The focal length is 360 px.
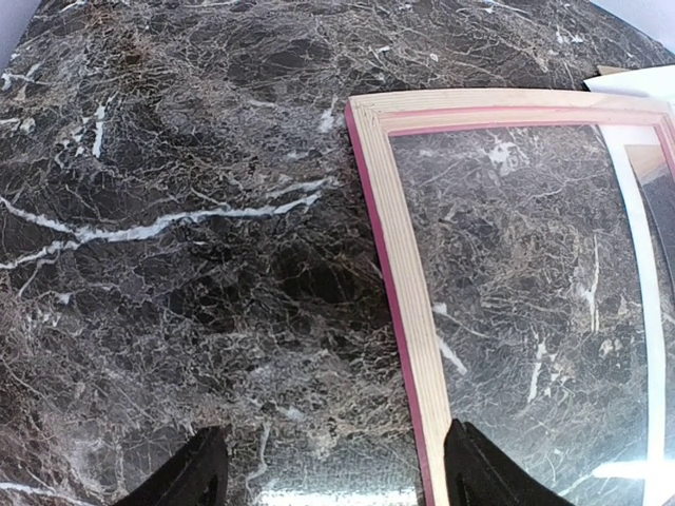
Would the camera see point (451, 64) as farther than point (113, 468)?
Yes

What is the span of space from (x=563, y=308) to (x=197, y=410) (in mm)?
234

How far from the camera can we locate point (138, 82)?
7.88 inches

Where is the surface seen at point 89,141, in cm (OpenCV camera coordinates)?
(-15.5, -7.3, 19.1)

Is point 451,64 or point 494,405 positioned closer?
point 494,405

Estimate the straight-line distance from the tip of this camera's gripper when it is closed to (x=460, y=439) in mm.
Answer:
34

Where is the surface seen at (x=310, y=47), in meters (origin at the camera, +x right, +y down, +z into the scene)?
(-0.012, -0.138, 0.215)

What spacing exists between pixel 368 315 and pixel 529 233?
0.119 metres

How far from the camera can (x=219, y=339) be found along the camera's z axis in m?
0.182

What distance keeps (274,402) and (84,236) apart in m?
0.147

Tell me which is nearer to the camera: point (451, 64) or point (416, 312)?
point (416, 312)

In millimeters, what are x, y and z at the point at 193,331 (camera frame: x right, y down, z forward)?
(-72, 41, 181)

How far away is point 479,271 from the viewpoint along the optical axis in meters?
0.201

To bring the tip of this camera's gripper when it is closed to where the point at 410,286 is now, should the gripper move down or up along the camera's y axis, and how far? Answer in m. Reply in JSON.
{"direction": "up", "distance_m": 0.038}

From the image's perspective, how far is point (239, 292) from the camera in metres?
0.187

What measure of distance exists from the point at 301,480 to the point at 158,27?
0.312 meters

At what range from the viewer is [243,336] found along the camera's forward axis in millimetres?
183

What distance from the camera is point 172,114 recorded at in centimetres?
19.9

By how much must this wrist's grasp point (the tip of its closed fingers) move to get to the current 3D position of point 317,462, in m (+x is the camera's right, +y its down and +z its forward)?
(-0.008, 0.060, 0.084)

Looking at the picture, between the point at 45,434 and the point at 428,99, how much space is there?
0.314 m

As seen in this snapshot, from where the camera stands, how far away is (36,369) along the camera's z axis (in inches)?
6.53

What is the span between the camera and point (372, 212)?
184 millimetres

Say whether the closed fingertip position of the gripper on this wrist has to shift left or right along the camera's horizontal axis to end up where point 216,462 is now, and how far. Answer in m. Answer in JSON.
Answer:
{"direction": "left", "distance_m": 0.033}

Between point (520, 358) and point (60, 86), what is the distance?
0.366 m

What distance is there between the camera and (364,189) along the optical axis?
0.191 meters
